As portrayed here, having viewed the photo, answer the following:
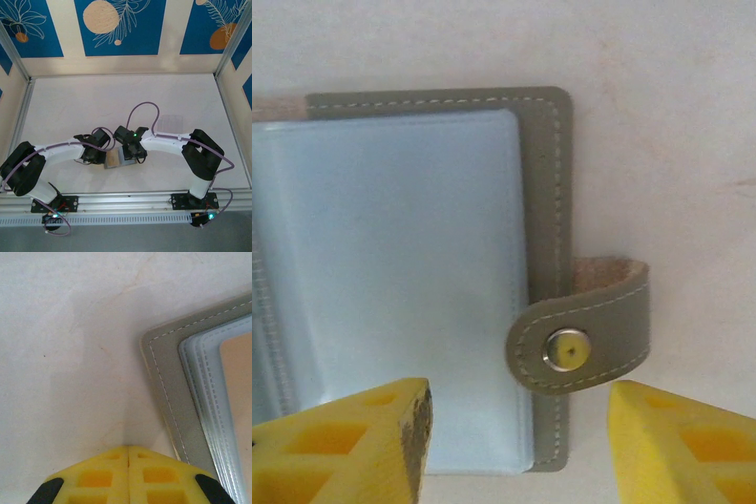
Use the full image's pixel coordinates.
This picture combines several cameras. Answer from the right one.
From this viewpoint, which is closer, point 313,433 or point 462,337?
point 313,433

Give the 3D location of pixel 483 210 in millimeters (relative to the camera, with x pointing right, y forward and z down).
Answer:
(-5, 100, -10)

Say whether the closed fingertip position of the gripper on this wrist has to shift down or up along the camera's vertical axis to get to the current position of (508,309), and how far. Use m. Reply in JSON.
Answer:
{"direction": "up", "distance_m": 0.019}

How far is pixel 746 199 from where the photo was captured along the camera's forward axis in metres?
0.098

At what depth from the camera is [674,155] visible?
0.096m

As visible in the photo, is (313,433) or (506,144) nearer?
(313,433)

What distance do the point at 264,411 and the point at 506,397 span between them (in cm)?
7.1

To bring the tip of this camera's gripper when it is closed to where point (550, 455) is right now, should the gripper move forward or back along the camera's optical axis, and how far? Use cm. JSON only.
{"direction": "forward", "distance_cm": 2.6}

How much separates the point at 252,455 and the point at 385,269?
5.2 cm

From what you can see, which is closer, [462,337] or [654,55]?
[654,55]

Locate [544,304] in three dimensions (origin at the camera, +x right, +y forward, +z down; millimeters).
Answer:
(9, 89, 11)

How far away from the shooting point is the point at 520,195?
99 millimetres

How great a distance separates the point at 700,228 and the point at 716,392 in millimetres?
48

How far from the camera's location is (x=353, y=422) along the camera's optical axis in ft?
0.235

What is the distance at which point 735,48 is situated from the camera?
8.9cm

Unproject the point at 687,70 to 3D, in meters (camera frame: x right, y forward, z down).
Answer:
(0.041, 0.091, -0.041)

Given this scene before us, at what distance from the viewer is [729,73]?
90 millimetres

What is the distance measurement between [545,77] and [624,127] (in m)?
0.021

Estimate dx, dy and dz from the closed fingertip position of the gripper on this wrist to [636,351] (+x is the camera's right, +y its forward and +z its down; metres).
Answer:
(0.027, 0.000, -0.011)

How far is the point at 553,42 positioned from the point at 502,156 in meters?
0.027

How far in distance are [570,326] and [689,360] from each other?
0.144 ft

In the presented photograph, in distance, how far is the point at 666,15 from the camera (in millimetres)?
88

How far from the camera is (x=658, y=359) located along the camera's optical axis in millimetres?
111

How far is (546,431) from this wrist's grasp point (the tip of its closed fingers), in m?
0.031

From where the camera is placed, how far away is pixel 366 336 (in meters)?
0.112
